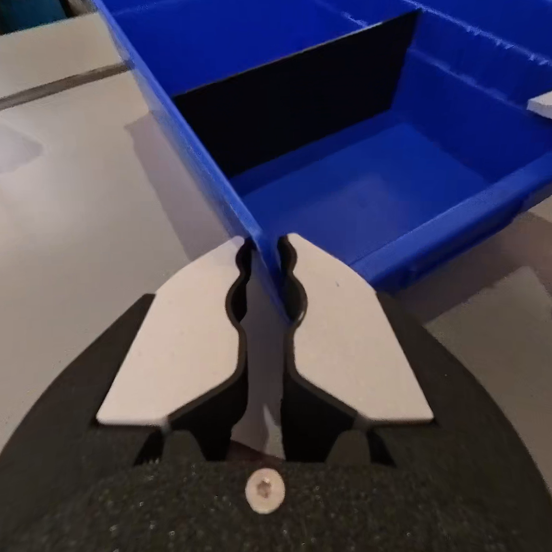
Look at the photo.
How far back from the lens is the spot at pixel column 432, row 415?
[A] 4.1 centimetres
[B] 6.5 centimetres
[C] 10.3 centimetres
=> B
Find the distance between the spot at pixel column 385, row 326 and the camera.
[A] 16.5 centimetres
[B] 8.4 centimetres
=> B
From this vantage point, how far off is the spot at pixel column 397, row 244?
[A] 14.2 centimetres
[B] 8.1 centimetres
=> A
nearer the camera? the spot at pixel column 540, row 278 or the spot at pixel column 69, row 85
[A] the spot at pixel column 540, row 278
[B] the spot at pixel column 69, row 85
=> A
